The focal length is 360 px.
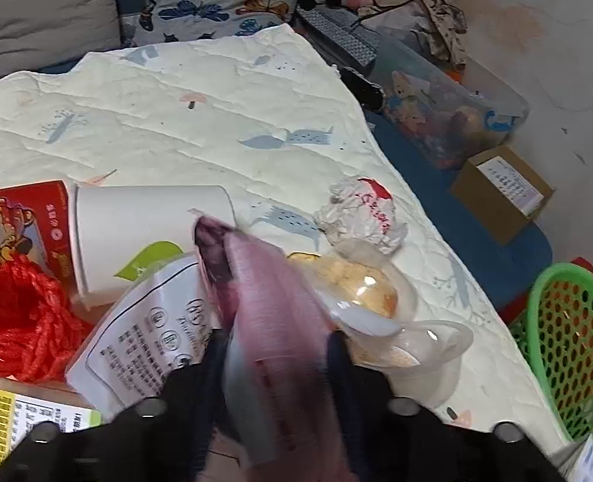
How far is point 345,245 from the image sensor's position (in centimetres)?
23.2

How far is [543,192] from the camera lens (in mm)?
834

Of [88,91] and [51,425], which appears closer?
[51,425]

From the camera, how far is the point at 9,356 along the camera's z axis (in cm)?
10.9

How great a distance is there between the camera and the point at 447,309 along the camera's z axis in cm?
23.6

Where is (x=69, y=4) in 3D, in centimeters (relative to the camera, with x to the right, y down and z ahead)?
(-77.9, -84.8, 88.0)

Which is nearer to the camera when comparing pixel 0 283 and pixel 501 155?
pixel 0 283

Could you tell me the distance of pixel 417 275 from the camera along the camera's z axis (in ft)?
0.81

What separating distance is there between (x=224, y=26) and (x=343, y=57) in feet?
1.48

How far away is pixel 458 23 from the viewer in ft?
3.04

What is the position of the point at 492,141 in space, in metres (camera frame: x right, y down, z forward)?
(0.540, -0.272, 0.861)

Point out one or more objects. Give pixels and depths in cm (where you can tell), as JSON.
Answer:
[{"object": "quilted bed", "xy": [157, 115], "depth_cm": 30.9}, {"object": "clear toy bin", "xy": [444, 109]}, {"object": "pink carton", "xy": [274, 320], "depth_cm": 10.5}, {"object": "white cup", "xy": [145, 226], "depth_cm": 15.7}, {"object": "cardboard box", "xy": [503, 191]}, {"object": "clear plastic cup", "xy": [415, 356]}]

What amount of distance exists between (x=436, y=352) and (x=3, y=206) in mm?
229

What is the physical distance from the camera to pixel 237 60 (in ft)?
1.27

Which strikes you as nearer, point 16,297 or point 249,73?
point 16,297

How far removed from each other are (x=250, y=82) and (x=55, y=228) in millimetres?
279

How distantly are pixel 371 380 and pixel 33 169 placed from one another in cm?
29.6

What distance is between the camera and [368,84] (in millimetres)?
1001
